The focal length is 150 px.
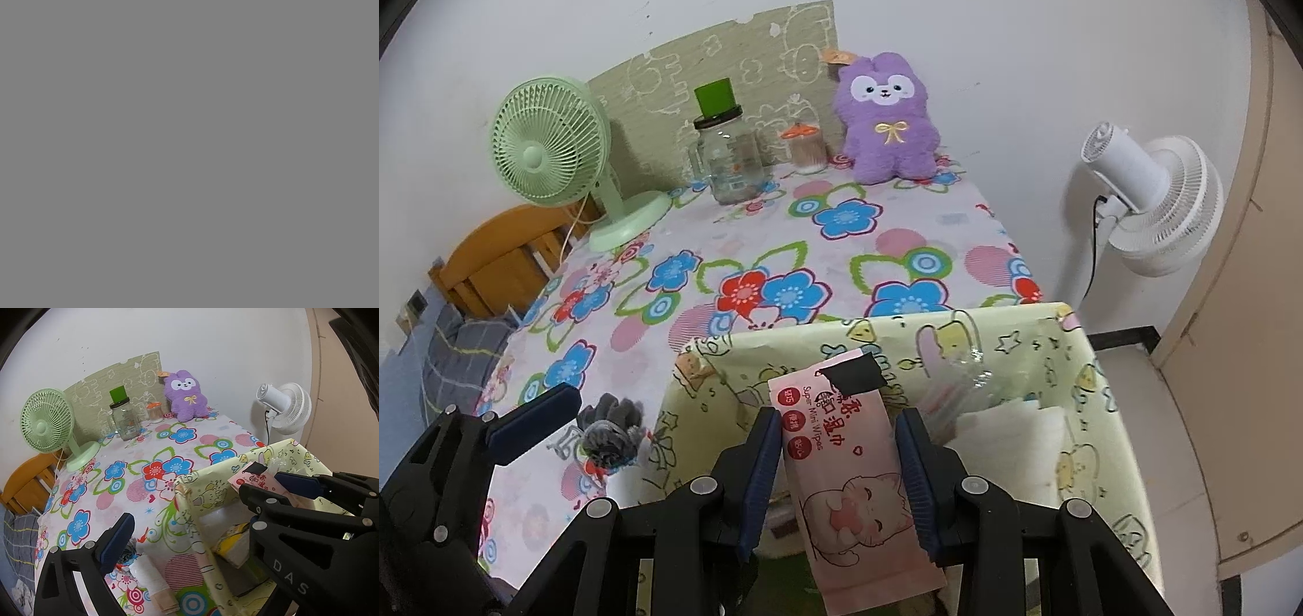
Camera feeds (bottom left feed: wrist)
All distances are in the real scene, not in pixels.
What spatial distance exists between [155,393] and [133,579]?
60.7cm

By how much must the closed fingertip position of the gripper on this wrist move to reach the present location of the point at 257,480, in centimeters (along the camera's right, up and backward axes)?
(6.5, 2.8, -0.2)

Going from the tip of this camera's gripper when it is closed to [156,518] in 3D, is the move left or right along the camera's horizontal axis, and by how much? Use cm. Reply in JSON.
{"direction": "left", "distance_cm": 6.0}

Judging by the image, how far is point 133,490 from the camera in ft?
0.966

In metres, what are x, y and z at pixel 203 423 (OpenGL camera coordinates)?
(0.042, 0.164, -0.461)

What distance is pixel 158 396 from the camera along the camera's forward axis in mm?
535

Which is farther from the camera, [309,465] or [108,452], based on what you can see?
[108,452]

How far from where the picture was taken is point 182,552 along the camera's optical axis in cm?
19.1

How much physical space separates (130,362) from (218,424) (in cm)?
41.9

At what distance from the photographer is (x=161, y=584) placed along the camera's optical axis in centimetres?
14.9

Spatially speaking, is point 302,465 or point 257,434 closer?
point 302,465

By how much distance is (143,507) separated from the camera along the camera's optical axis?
0.258m

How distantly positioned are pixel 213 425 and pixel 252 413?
1.447 ft

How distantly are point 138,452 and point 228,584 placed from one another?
0.379m

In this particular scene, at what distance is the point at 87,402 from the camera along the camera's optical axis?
429mm

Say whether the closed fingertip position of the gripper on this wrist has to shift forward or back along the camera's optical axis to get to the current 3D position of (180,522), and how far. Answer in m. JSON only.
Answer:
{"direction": "forward", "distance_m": 0.099}

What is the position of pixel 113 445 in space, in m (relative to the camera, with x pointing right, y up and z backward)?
(-0.283, 0.103, -0.468)

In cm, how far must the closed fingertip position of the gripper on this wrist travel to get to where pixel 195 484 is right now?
4.2

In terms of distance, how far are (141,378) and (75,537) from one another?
569 mm

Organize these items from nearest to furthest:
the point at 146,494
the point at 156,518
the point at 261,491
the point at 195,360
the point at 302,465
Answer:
the point at 261,491 → the point at 302,465 → the point at 156,518 → the point at 146,494 → the point at 195,360

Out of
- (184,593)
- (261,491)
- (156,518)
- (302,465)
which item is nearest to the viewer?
(261,491)

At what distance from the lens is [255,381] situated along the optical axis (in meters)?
0.608

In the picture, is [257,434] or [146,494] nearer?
[146,494]

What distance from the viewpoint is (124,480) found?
322 millimetres

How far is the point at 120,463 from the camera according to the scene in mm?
375

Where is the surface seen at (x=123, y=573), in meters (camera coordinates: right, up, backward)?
(-0.105, -0.156, -0.170)

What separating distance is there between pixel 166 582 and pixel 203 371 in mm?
695
